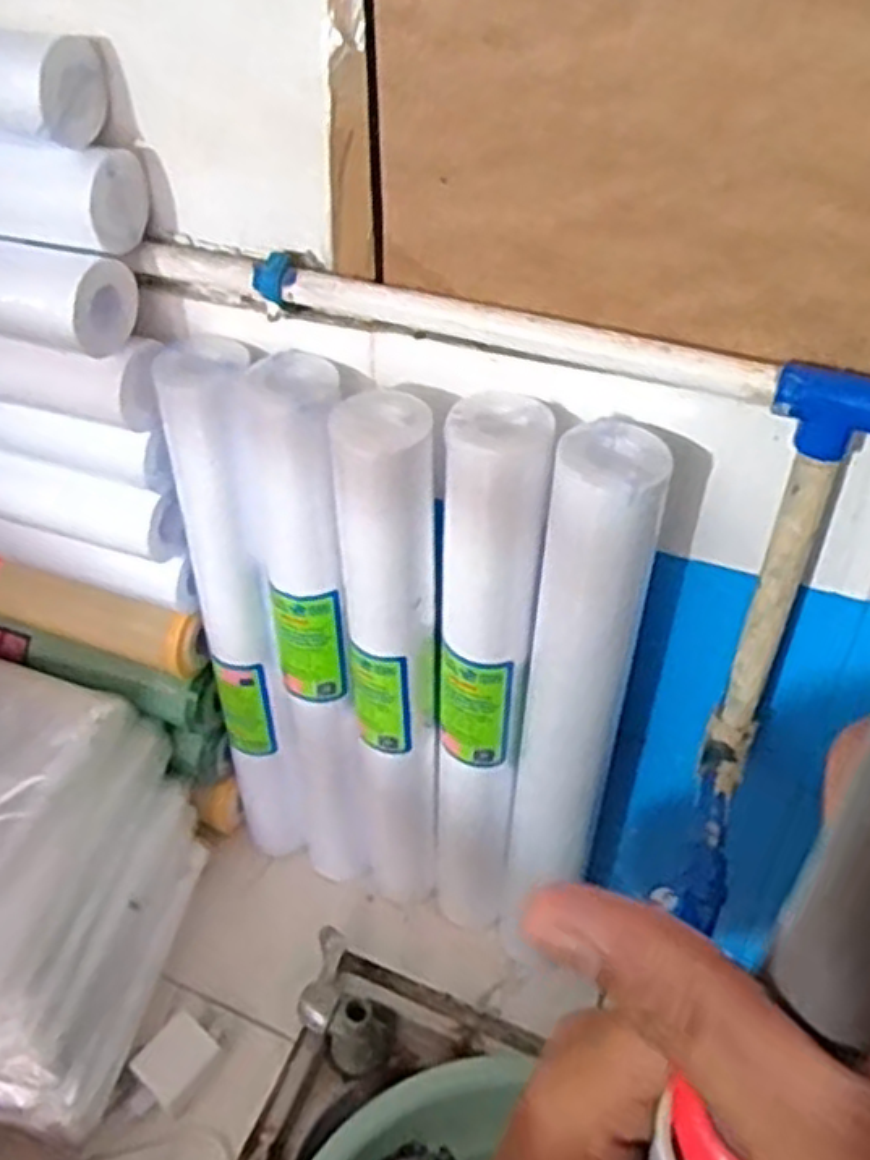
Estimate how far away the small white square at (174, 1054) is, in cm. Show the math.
Edges: (205, 1027), (145, 1090)
True span ≈ 6.5 cm
Apparent span = √((205 - 145)² + (1090 - 1027)²) = 87 px
Focal length ≈ 1000 px
Depth = focal length × true span / apparent span = 1000 × 6.5 / 87 = 74.7 cm
